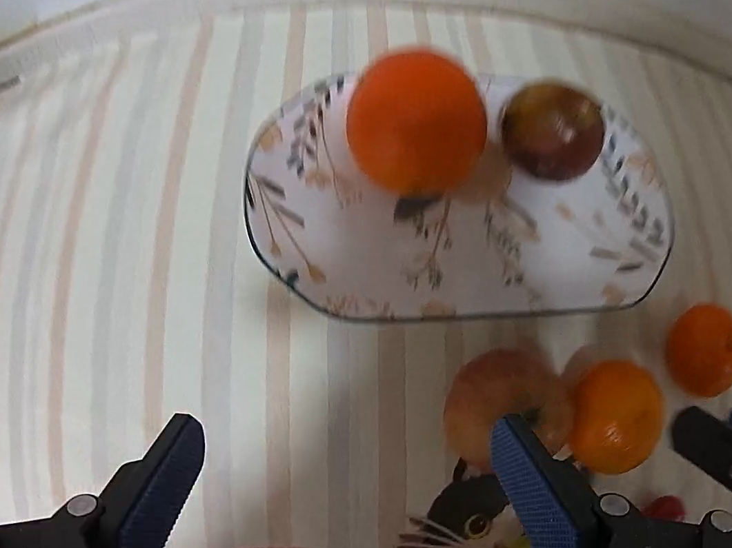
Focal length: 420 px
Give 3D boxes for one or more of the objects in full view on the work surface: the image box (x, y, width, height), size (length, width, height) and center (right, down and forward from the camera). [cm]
brown round fruit: [501, 82, 104, 99]; [6.0, 4.9, 6.5]; [10.8, -7.8, 23.5] cm

